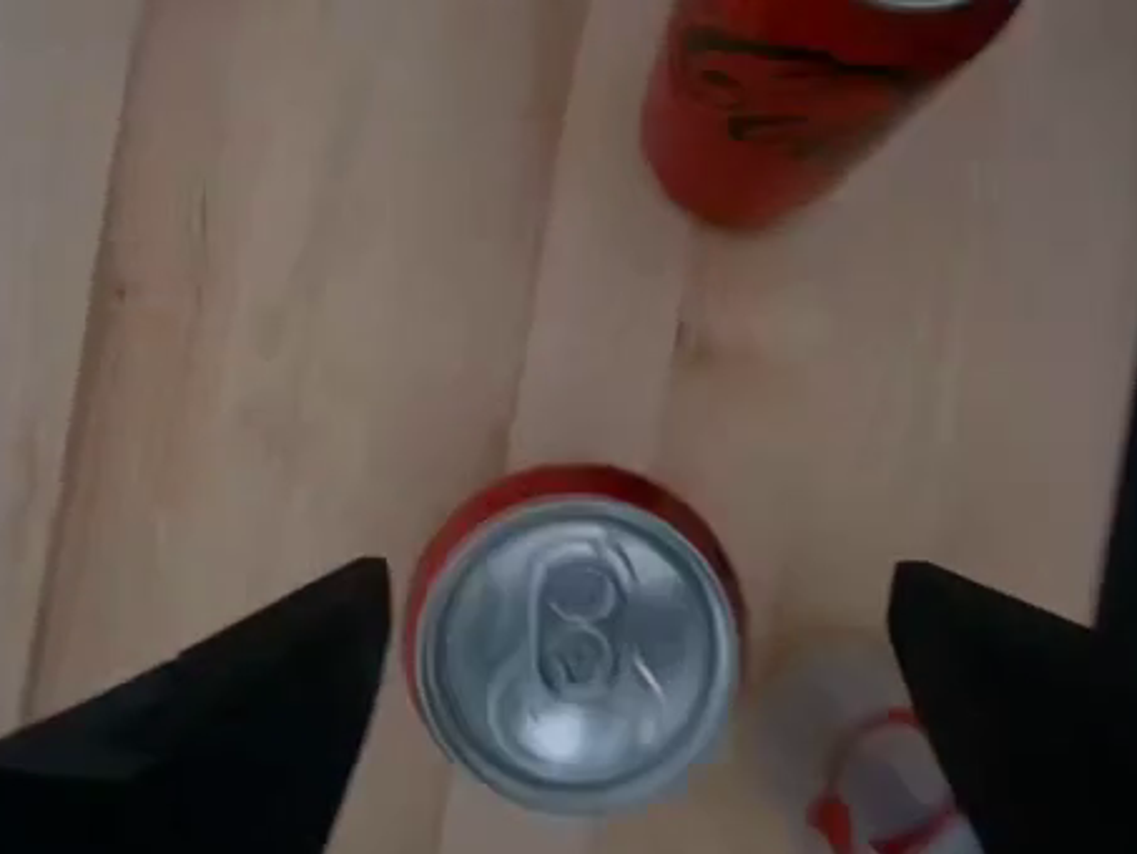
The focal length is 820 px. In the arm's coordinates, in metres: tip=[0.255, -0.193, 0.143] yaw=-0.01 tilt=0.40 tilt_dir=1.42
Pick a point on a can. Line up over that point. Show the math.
Can: at (576, 616)
Spot straight below the gripper: (622, 581)
Gap right in the picture: about -0.008 m
Gap up in the picture: about -0.006 m
Picture right, in the arm's axes = (cos(yaw), sin(yaw)) = (cos(-0.01), sin(-0.01)) = (1.000, -0.010)
Picture up, in the arm's axes = (-sin(yaw), cos(yaw)) = (0.010, 1.000)
Move = gap right * picture right + gap up * picture up = -0.008 * (1.000, -0.010) + (-0.006) * (0.010, 1.000) = (-0.008, -0.006) m
Target = tip + move = (0.255, -0.193) + (-0.008, -0.006) = (0.247, -0.199) m
Distance to move = sqrt((-0.008)^2 + (-0.006)^2) = 0.010 m
Lined up already (within 0.02 m)? 0.010 < 0.02, so yes
